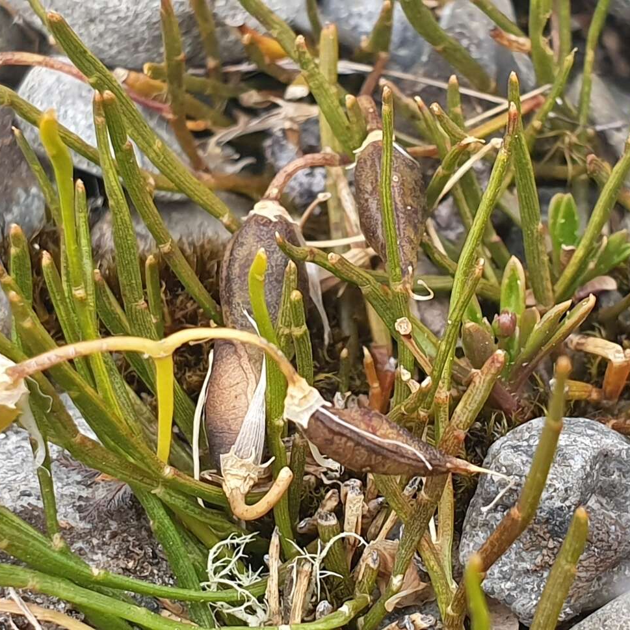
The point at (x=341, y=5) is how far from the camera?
136 mm
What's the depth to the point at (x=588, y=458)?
98 mm
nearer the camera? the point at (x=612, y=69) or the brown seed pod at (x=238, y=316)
the brown seed pod at (x=238, y=316)
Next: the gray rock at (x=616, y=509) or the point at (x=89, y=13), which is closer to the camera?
the gray rock at (x=616, y=509)
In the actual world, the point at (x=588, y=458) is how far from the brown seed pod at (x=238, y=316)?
30 mm
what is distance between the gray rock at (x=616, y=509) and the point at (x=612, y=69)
63 mm
